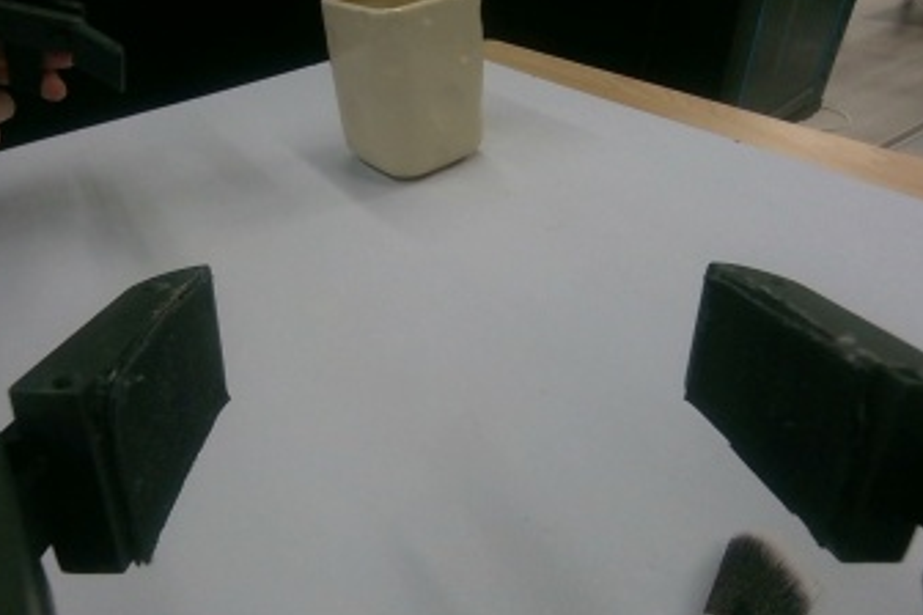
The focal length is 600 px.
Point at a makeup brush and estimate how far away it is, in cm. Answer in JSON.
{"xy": [756, 602], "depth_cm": 17.0}
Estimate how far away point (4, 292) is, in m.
0.34
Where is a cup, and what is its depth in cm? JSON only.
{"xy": [405, 31], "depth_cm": 34.1}
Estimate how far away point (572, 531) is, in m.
0.20
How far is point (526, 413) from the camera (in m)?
0.24
